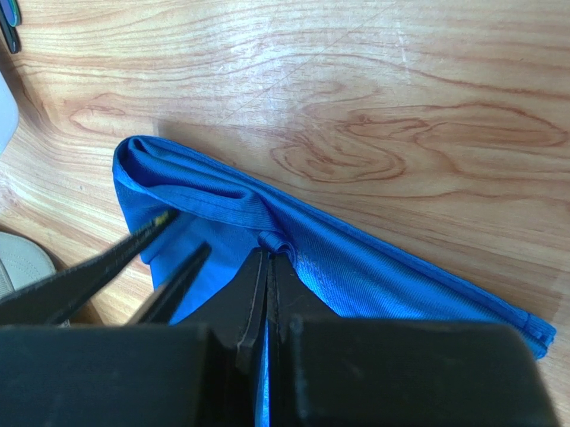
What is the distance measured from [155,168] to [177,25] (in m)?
0.055

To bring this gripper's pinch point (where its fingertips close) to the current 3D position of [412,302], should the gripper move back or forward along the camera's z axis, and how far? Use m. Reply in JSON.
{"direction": "back", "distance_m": 0.023}

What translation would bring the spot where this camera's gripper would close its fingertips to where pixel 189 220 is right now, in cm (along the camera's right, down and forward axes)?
(-3.4, -1.3, 1.4)

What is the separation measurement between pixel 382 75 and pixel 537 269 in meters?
0.068

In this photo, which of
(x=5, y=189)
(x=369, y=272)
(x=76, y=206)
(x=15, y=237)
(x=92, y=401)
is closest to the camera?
(x=92, y=401)

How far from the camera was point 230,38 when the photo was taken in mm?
121

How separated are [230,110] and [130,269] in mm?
156

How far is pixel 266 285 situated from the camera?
105 millimetres

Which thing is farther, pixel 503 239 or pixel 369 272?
pixel 369 272

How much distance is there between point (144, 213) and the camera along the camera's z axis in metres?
0.163

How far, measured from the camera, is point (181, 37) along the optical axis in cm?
13.2

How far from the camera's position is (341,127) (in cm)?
11.7

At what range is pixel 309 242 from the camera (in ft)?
0.457

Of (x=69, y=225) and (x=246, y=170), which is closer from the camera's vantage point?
(x=246, y=170)

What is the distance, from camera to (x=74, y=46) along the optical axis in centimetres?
16.6

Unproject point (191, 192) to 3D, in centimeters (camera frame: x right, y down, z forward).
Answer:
(-3.7, -0.8, 14.9)

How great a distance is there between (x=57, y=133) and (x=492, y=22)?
21.5 centimetres

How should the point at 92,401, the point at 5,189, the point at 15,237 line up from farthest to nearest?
the point at 15,237 > the point at 5,189 > the point at 92,401

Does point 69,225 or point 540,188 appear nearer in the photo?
point 540,188

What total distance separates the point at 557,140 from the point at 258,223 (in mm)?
91

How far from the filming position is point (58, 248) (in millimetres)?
302

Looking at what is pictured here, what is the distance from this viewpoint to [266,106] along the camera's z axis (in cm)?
12.7

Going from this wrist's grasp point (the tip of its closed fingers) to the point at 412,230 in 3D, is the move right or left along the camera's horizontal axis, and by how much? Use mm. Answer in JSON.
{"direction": "right", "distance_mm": 47}

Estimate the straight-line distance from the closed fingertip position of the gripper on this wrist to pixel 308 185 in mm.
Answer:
34

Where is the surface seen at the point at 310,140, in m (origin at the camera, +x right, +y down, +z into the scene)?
(0.008, -0.024, 0.125)

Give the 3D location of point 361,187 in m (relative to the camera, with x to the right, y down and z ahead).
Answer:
(0.024, -0.008, 0.124)

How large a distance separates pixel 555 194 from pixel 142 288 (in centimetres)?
22.9
